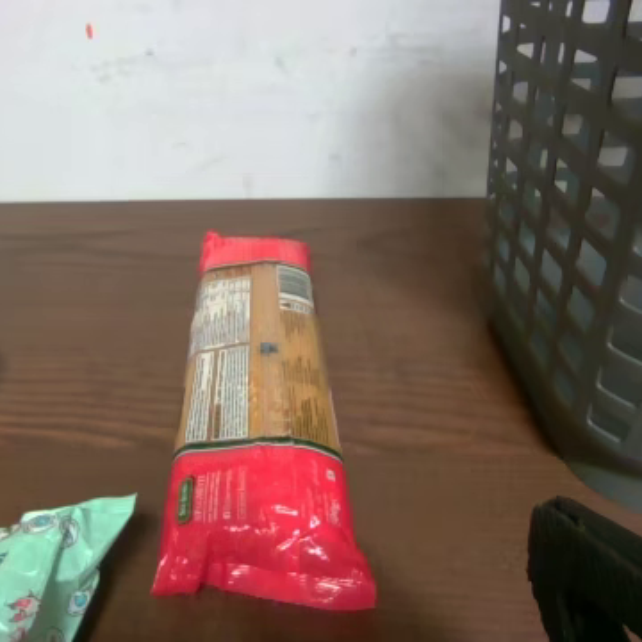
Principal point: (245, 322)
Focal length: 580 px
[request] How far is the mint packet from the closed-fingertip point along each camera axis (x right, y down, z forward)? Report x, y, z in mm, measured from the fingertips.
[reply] -79, 57, 121
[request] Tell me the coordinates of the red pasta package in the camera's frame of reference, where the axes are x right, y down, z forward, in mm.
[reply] 6, 93, 244
